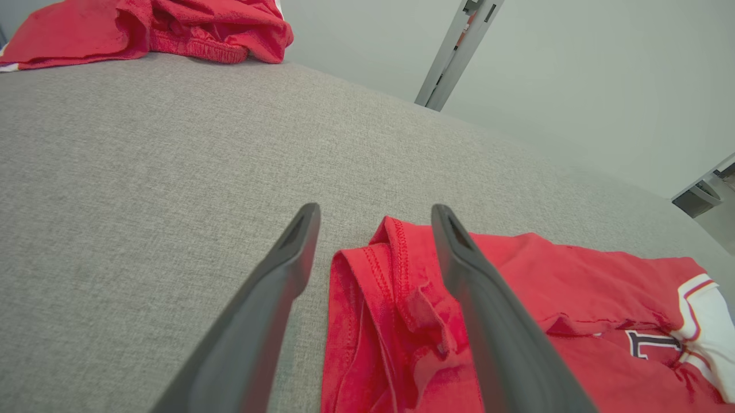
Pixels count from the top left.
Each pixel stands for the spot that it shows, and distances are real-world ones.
Work out how far the spot at column 214, row 158 is from the spot at column 332, row 42.

50.8 cm

Is the separation between the spot at column 127, row 314 and the camera under 20 cm?

yes

Depth of the spot at column 575, row 294 from the viewer?

20.4 cm

How far into the scene is the spot at column 312, row 366, counting from the camera?

13.8 cm

